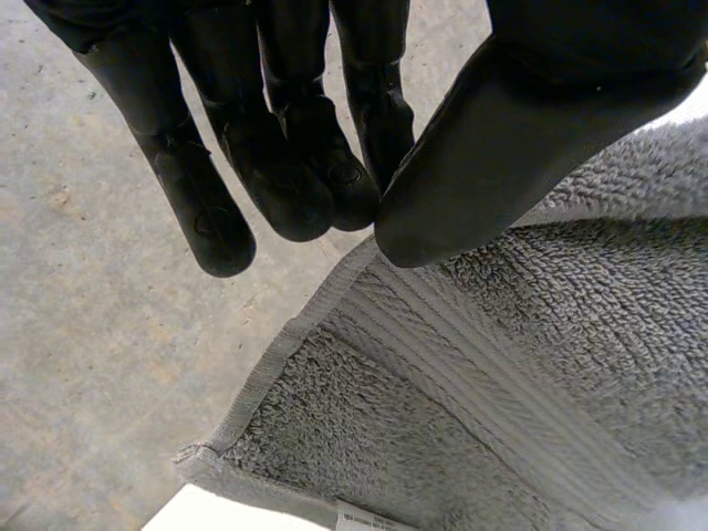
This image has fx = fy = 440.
the point at 280,260 depth from viewpoint	68.5 centimeters
the point at 39,111 vs the point at 236,332 nearer	the point at 39,111
measured depth of the point at 79,392	56.9 centimeters
straight-line distance the point at 33,466 to the point at 280,260	41.8 centimeters
distance from camera to the point at 110,321	58.1 centimeters
the point at 33,466 depth value	55.1 centimeters
sensor-to-point at 159,471 distance	61.9 centimeters
